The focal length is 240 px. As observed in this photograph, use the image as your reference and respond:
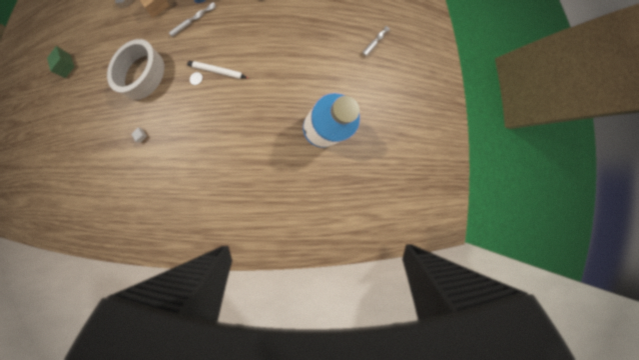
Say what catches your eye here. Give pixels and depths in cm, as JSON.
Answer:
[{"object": "cube", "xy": [155, 6], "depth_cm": 28.5}, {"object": "pen", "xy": [216, 69], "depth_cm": 33.2}, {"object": "bottle", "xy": [331, 120], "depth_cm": 27.0}, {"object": "coin", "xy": [196, 78], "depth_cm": 33.3}, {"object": "block", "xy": [139, 135], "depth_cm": 30.4}]

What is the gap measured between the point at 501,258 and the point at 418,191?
8.47 inches

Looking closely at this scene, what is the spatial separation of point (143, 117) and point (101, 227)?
8.53 inches

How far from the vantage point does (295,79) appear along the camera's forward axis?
36.8cm

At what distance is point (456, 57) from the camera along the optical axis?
17.15 inches

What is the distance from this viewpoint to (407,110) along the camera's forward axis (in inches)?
16.17

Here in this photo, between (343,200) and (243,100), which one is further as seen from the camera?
(343,200)

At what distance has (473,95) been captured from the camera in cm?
116.5

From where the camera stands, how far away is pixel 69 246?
0.284 meters

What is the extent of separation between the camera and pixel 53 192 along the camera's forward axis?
27.2 cm

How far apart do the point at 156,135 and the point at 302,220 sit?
28.0 centimetres

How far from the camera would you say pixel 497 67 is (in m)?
1.205

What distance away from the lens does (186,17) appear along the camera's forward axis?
322mm

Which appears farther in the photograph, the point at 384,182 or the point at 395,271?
the point at 384,182

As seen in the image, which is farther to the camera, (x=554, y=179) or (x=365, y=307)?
(x=554, y=179)

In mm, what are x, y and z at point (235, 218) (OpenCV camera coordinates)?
(-132, 60, 358)

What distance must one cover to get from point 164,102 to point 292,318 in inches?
14.60

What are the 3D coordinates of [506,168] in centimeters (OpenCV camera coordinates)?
(122.7, -7.5, 124.5)
